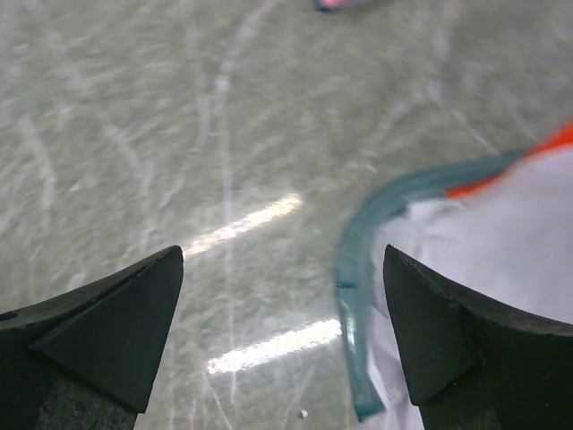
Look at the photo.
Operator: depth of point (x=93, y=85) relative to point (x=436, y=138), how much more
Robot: approx. 101mm
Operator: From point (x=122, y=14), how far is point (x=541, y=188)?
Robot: approx. 464mm
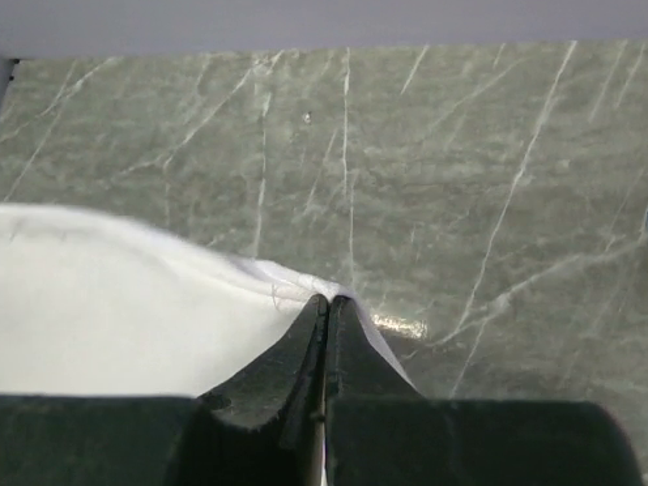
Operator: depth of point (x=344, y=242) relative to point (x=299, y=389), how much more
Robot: approx. 449mm
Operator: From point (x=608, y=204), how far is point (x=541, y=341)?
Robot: approx. 138mm
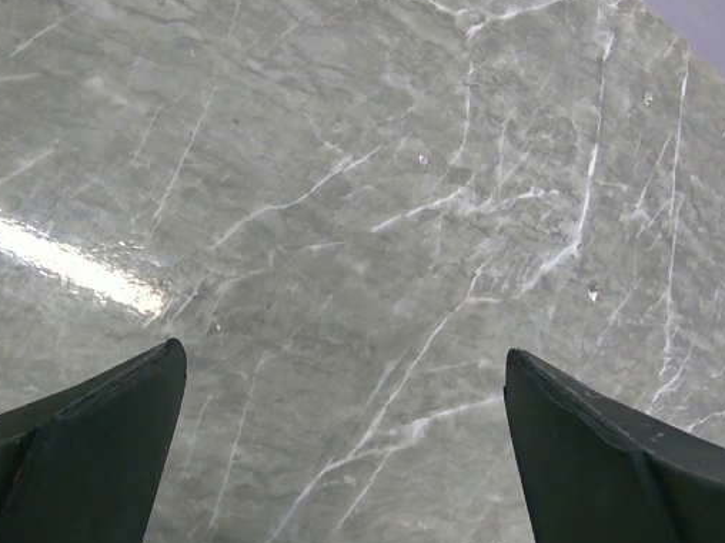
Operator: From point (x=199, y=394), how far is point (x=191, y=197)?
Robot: approx. 109mm
